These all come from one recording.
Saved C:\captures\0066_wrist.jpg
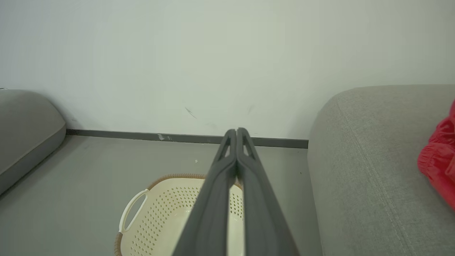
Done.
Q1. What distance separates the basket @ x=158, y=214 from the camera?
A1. 506 mm

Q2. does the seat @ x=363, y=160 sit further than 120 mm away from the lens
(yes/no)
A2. yes

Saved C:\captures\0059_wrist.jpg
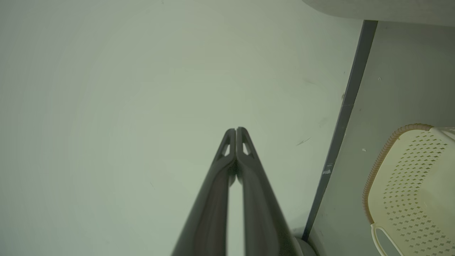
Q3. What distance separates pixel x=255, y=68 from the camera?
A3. 510 mm

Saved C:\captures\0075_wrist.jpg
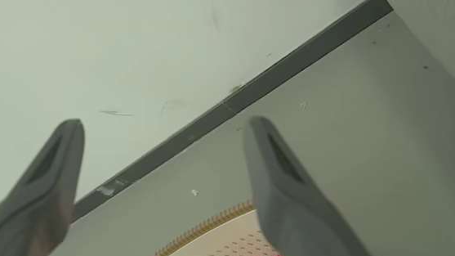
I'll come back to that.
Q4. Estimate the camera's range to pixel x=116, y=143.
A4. 772 mm

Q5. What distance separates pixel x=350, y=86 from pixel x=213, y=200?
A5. 280 mm

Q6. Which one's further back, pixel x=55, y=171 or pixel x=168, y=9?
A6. pixel x=168, y=9

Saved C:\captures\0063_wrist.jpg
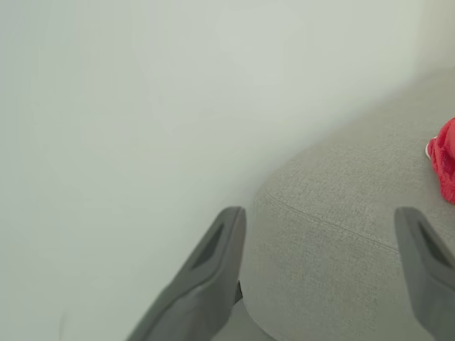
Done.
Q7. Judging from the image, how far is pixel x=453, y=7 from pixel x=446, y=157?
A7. 925 mm

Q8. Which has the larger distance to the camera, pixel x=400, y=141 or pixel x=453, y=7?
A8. pixel x=453, y=7

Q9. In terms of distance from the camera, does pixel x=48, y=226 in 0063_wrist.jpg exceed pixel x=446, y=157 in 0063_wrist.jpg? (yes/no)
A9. yes

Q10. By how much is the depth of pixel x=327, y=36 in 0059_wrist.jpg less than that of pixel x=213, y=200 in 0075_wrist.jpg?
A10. 223 mm

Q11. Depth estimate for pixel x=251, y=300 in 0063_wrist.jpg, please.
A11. 524 mm

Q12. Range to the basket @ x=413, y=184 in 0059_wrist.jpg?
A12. 392 mm

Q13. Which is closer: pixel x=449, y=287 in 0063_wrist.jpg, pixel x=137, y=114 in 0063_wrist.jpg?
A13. pixel x=449, y=287 in 0063_wrist.jpg

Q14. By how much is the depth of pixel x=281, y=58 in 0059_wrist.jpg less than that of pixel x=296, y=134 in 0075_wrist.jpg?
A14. 161 mm

